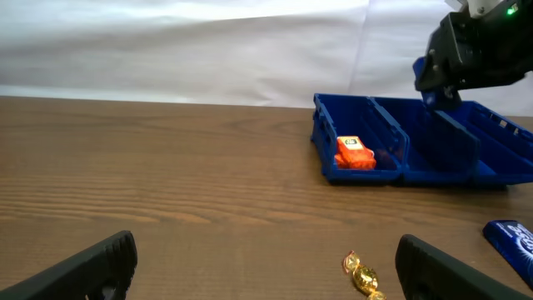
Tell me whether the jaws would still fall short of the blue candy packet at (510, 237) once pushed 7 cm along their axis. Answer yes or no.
yes

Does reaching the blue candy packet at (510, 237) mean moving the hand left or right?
From what I can see, right.

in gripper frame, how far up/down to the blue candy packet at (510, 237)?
It's 13.8 cm down.

